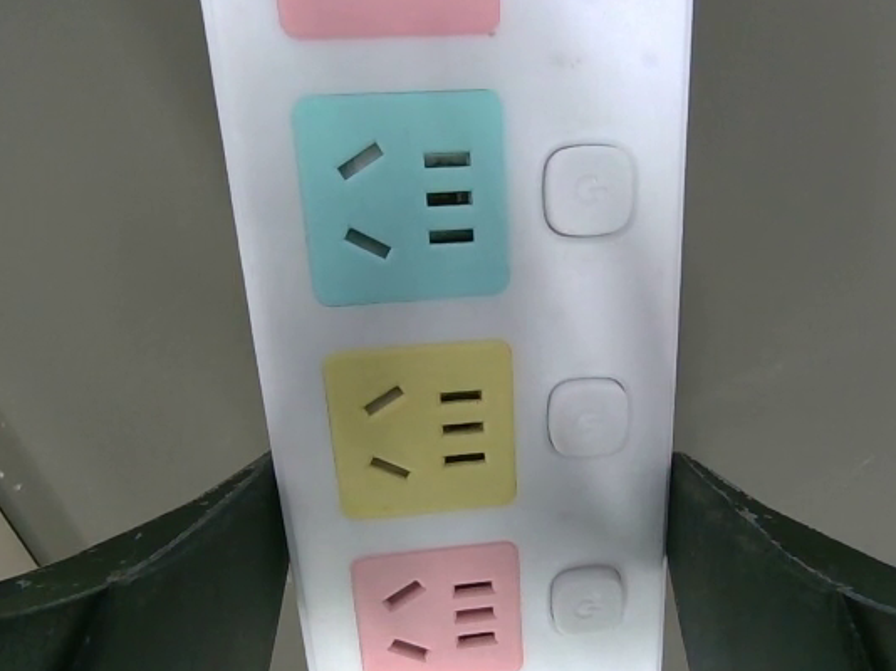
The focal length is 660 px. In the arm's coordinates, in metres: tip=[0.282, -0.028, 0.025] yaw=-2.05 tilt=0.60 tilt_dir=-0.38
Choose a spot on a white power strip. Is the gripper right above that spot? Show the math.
White power strip: at (457, 140)
Going straight down, the gripper lands at: (483, 465)
Offset right in the image ≈ -0.003 m
Offset up in the image ≈ 0.068 m
Image right, in the arm's axes = (cos(yaw), sin(yaw)) = (cos(-2.05), sin(-2.05)) = (-0.461, -0.887)
Image up, in the arm's axes = (-sin(yaw), cos(yaw)) = (0.887, -0.461)
Move = offset right × image right + offset up × image up = -0.003 × (-0.461, -0.887) + 0.068 × (0.887, -0.461) = (0.062, -0.029) m
Target = tip + move = (0.282, -0.028) + (0.062, -0.029) = (0.344, -0.057) m
Distance to move = √(0.062² + (-0.029)²) = 0.068 m
Lined up (within 0.02 m)? 0.068 ≥ 0.02, so no
